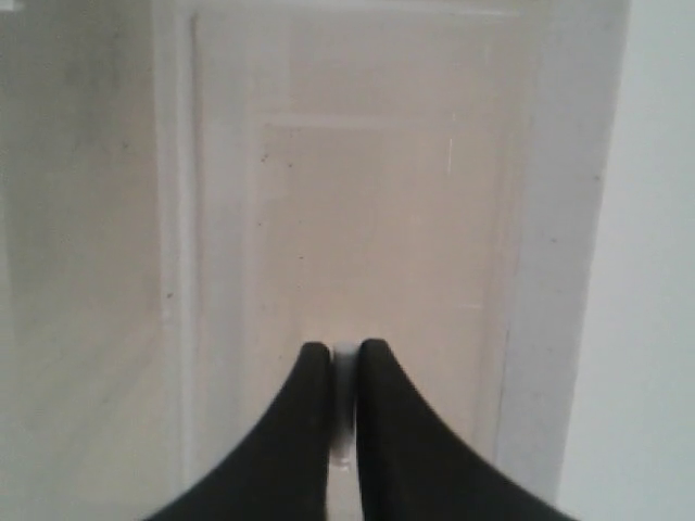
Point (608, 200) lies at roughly 12 centimeters from the camera.
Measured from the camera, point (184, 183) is 12 centimeters away.
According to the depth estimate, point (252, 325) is 13 centimeters from the camera.
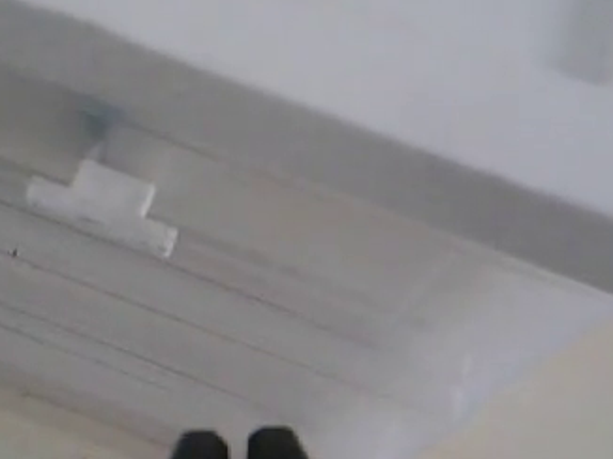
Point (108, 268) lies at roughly 21 centimeters from the camera.
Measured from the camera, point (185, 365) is 25 centimeters away.
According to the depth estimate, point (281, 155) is 14 centimeters from the camera.
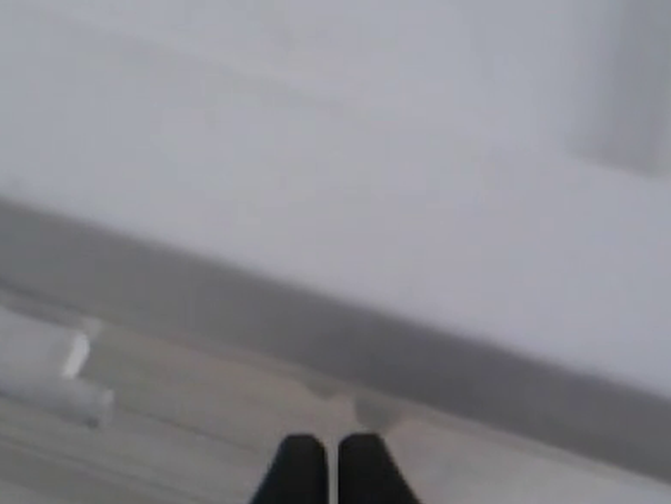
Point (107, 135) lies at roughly 8 centimeters from the camera.
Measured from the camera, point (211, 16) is 9 centimeters away.
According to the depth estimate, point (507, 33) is 9 centimeters from the camera.
